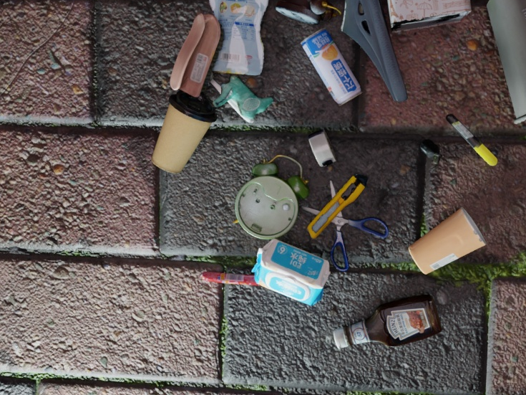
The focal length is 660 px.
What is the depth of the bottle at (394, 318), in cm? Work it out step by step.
Edge pixels: (334, 340), (438, 312)
Physical span across the view ≈ 19.9 cm
Apparent span = √((438 - 334)² + (340 - 312)²) = 108 px
Distance = focal length · physical span / apparent span = 660 · 19.9 / 108 = 121.6 cm
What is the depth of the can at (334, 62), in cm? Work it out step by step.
Edge pixels: (312, 34), (351, 100)
Physical span across the view ≈ 13.7 cm
Apparent span = √((351 - 312)² + (100 - 34)²) = 77 px
Distance = focal length · physical span / apparent span = 660 · 13.7 / 77 = 117.4 cm
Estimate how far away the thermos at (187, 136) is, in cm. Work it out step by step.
Edge pixels: (196, 96), (173, 173)
Physical span across the view ≈ 14.5 cm
Apparent span = √((196 - 173)² + (173 - 96)²) = 80 px
Distance = focal length · physical span / apparent span = 660 · 14.5 / 80 = 119.6 cm
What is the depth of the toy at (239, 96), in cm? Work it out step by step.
Edge pixels: (221, 84), (264, 111)
Physical span across the view ≈ 9.3 cm
Apparent span = √((264 - 221)² + (111 - 84)²) = 51 px
Distance = focal length · physical span / apparent span = 660 · 9.3 / 51 = 120.4 cm
